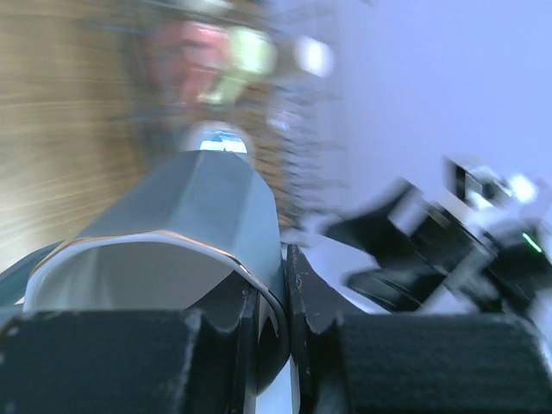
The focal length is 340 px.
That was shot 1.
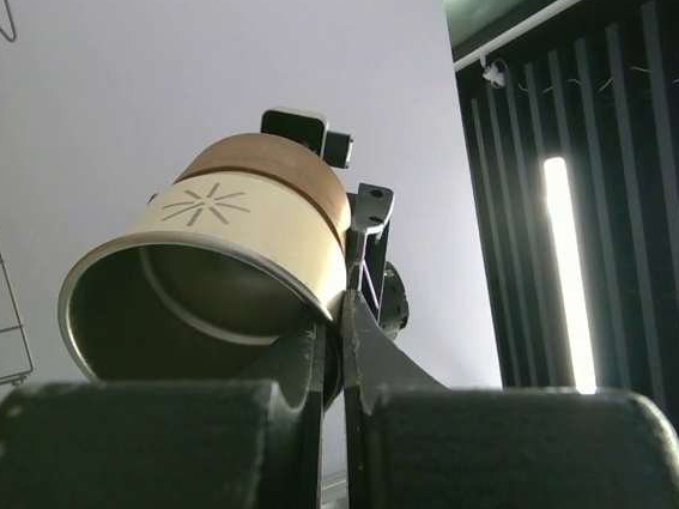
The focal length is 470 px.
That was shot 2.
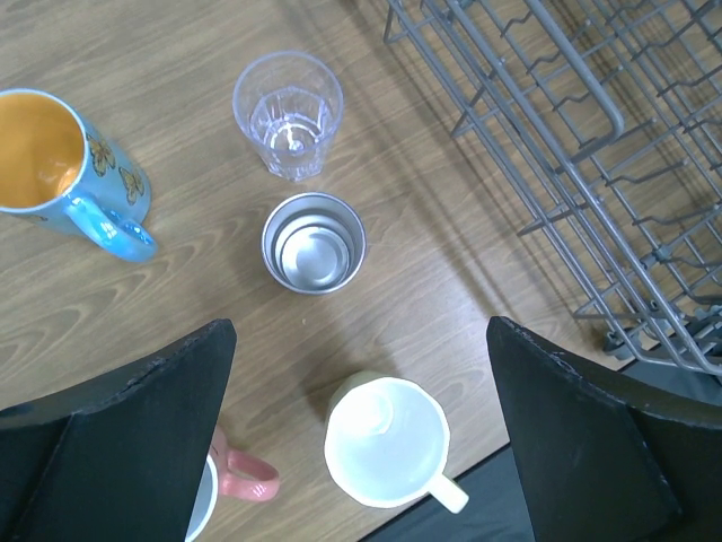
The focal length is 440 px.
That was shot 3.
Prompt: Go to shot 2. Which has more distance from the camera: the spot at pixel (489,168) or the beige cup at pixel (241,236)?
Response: the spot at pixel (489,168)

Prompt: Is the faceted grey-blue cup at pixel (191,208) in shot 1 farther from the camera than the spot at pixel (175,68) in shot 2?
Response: no

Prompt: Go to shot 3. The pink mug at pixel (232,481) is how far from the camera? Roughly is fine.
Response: approx. 30 centimetres

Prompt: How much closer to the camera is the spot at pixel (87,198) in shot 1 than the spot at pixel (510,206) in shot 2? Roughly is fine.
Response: 295 centimetres

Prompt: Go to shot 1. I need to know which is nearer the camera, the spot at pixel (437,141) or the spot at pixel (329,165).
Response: the spot at pixel (437,141)

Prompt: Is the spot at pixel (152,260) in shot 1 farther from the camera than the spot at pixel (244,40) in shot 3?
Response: no

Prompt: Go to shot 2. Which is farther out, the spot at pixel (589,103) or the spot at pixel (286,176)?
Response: the spot at pixel (589,103)

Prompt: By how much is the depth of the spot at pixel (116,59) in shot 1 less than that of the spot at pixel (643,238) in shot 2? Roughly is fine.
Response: 197 centimetres

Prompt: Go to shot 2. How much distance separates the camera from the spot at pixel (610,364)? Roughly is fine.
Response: approx. 278 centimetres

